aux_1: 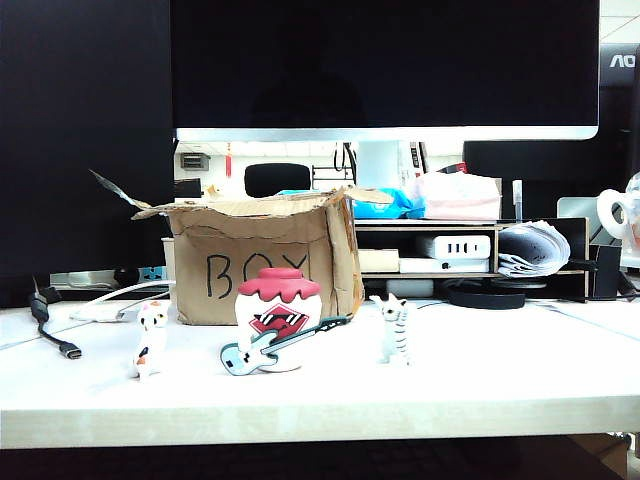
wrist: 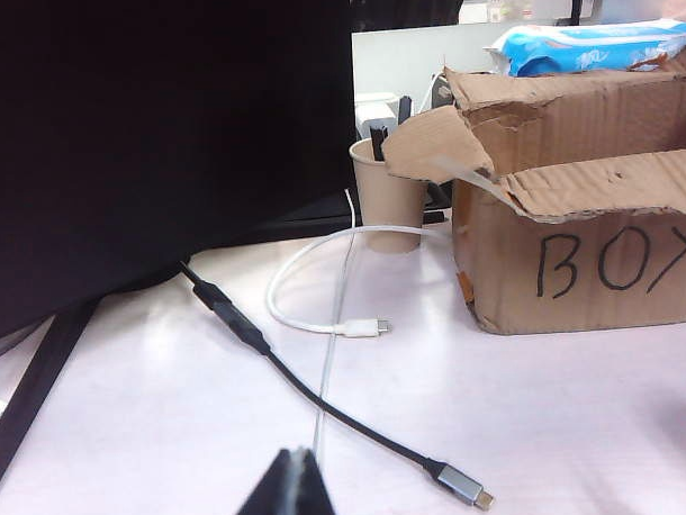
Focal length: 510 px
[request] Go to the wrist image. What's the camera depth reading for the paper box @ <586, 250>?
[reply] 333 millimetres.
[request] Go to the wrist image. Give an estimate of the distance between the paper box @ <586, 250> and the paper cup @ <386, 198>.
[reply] 174 millimetres.
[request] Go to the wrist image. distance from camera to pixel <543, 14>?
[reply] 636 millimetres.
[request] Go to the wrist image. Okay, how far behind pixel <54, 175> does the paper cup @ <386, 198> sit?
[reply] 129 millimetres.
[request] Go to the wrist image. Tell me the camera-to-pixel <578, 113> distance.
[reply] 382 millimetres.
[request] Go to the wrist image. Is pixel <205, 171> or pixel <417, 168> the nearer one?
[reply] Pixel <417, 168>.
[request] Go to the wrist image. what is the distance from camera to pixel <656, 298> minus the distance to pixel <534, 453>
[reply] 73 millimetres.
